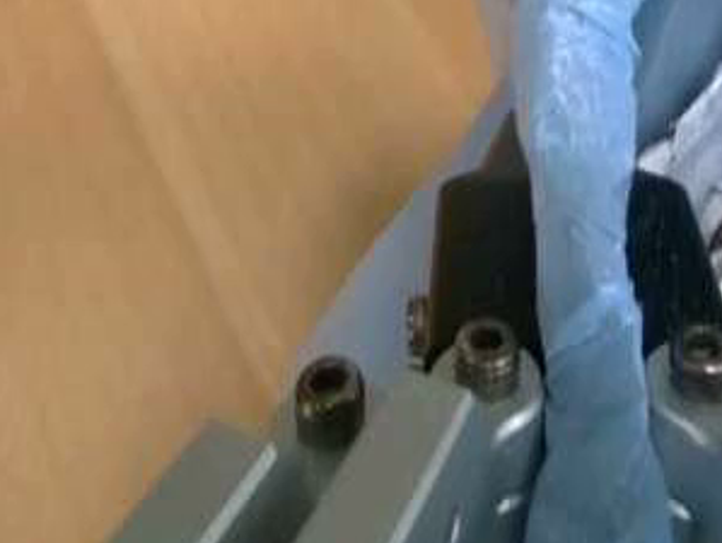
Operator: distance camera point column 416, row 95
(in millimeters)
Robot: Maybe 426 mm.
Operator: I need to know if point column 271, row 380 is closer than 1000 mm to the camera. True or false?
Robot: true
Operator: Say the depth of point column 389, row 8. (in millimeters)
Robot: It's 437 mm away.
